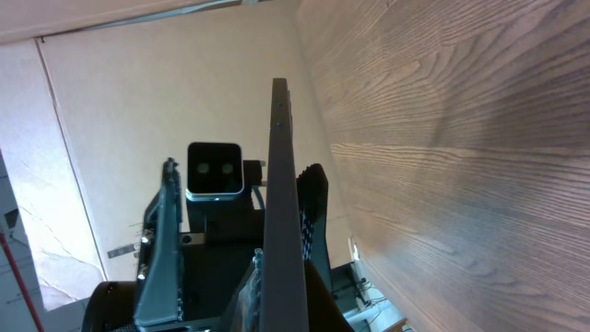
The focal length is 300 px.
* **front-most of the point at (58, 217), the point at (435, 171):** point at (435, 171)
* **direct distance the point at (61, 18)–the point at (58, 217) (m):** 0.464
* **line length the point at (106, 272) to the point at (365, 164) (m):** 0.698
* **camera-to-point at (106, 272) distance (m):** 0.755
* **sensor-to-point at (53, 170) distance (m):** 0.732
